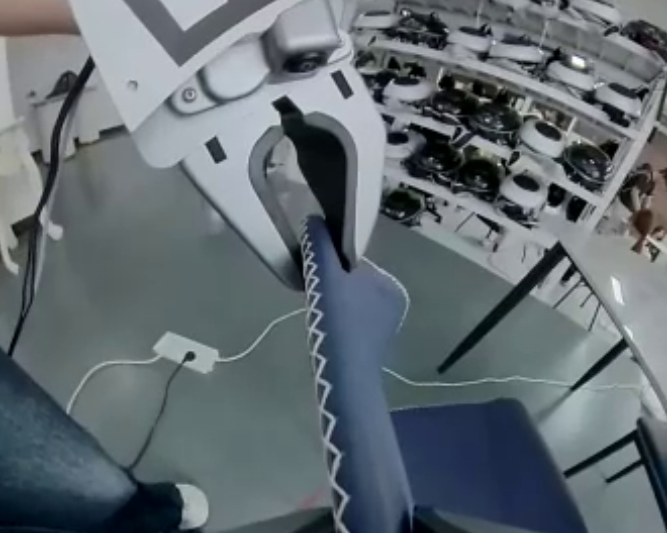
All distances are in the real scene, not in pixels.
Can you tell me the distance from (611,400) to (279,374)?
1.670 metres

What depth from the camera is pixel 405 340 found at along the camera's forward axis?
1293mm

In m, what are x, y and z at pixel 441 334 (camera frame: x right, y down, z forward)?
(0.507, 0.305, 1.352)

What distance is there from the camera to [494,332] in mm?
1401

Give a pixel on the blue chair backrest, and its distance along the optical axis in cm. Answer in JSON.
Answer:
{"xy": [356, 424], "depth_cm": 10.0}

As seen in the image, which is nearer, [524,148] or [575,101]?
[575,101]

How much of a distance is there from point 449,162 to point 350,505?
2414mm

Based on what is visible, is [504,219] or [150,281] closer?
[150,281]

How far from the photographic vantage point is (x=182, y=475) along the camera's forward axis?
2.397ft

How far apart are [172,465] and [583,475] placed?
1483 mm

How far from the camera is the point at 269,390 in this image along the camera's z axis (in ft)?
3.310

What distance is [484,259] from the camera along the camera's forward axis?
7.965 ft

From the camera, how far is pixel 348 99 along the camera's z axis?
16.0 centimetres

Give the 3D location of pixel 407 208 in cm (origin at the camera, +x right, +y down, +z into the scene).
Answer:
(58.3, -48.2, 250.1)

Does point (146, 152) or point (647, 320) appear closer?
point (146, 152)

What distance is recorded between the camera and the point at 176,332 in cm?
118.6

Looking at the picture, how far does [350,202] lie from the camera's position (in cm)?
17.8

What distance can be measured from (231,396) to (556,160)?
207.4 centimetres
